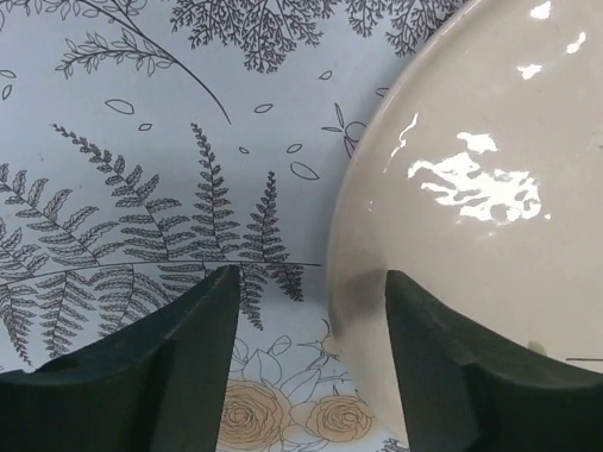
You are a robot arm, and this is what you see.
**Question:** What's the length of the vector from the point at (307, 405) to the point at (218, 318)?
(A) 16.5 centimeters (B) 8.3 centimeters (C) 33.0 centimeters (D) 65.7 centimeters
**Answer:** (B)

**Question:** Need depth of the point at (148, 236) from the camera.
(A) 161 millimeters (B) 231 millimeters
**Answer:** (A)

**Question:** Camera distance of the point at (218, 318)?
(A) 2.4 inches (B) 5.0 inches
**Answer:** (B)

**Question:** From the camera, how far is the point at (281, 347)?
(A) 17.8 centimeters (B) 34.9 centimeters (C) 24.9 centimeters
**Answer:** (A)

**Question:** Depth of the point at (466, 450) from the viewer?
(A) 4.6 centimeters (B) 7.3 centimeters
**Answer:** (B)

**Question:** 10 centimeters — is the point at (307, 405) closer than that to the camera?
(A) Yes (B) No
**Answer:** (B)

